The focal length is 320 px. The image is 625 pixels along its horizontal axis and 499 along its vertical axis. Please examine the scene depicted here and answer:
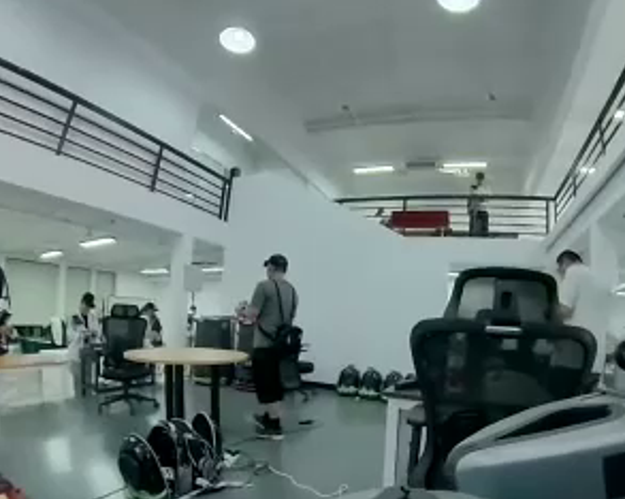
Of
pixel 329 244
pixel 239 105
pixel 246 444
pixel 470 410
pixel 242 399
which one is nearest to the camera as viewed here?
pixel 470 410

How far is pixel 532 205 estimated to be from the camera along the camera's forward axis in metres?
5.641

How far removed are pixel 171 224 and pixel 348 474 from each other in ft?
16.050

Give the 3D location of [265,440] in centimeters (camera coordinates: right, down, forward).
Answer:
(-49.5, 166.3, 261.2)

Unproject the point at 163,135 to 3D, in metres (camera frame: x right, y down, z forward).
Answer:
(-2.577, -1.996, 5.671)

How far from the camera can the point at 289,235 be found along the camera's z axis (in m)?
5.768

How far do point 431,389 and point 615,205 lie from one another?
3.200 m

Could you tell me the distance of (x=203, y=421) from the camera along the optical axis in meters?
2.039

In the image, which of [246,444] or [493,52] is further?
[493,52]

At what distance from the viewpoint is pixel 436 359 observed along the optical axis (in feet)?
2.824

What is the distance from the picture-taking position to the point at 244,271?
5.941m

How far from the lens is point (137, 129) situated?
5.103 m

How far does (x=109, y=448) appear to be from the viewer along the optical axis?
2.247 metres

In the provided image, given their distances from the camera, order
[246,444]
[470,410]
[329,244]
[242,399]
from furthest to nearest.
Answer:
[329,244], [242,399], [246,444], [470,410]

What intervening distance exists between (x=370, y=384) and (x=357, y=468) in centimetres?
234.4

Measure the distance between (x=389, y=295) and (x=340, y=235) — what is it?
1.300 meters

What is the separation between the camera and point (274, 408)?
9.328 feet

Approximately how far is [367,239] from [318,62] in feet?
11.599

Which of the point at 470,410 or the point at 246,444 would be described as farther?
the point at 246,444

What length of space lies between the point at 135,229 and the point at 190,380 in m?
2.636

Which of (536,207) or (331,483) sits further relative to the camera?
(536,207)

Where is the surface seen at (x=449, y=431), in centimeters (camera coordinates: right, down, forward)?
(41.0, 56.4, 83.1)

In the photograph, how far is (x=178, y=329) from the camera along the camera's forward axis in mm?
5222
